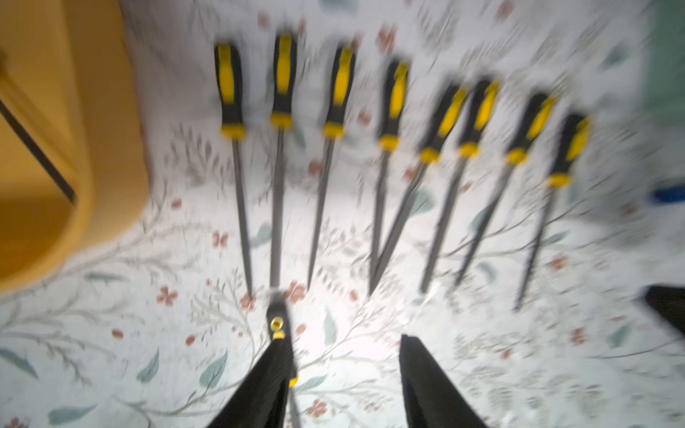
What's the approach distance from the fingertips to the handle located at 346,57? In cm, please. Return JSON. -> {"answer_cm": 14.5}
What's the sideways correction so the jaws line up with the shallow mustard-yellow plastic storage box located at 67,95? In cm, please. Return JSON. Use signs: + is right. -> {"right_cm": -12.8}
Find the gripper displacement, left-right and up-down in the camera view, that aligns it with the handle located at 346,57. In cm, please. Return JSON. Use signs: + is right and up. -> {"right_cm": 0.3, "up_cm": 10.5}
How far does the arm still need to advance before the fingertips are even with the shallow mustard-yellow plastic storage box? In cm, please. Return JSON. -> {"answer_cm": 6.1}
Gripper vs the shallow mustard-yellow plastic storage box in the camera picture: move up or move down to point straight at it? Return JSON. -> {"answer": "up"}
